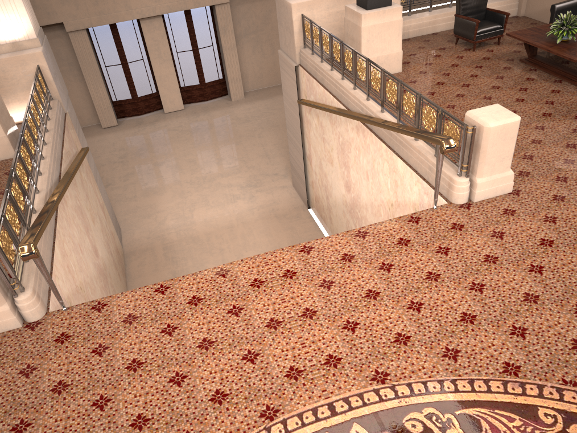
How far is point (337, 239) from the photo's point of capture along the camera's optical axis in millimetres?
4870

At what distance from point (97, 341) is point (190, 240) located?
6.25m

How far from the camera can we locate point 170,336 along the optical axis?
4019mm

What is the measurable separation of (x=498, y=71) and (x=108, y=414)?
7.30 meters

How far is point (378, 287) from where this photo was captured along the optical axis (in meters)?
4.25

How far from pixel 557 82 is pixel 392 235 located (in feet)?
14.1

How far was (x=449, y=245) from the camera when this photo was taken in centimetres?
462

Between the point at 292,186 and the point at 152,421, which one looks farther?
the point at 292,186

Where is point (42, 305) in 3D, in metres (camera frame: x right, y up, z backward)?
(-2.18, -0.78, -4.39)

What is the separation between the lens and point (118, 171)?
13.1m

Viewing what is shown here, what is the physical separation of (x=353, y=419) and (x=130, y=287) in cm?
689

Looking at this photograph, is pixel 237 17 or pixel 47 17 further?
pixel 237 17

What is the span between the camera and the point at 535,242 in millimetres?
4531

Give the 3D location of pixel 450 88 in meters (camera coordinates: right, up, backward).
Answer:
(2.37, 1.86, -7.61)

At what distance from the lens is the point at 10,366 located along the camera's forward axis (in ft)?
12.9

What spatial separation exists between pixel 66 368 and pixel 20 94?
5.75 metres

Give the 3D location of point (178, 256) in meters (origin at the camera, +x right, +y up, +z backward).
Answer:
(-2.16, -0.78, -9.87)

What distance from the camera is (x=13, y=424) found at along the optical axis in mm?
3449

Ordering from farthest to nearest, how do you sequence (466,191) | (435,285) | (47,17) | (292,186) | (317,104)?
(47,17), (292,186), (317,104), (466,191), (435,285)

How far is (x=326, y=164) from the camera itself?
29.4 ft

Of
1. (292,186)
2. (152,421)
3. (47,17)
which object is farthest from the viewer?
(47,17)

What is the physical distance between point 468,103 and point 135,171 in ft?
28.6

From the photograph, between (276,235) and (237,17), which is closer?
(276,235)
